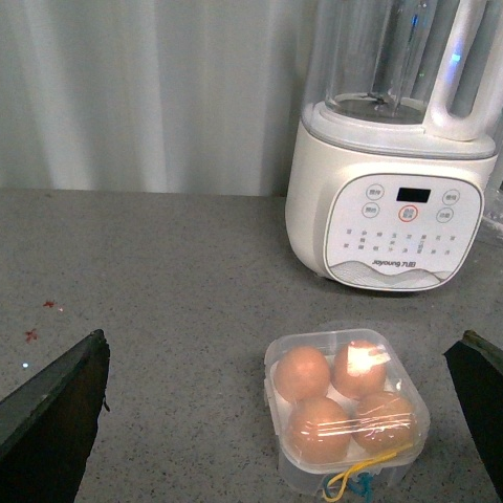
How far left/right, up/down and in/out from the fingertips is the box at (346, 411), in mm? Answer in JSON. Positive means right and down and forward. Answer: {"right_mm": 65, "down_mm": 172, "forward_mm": 123}
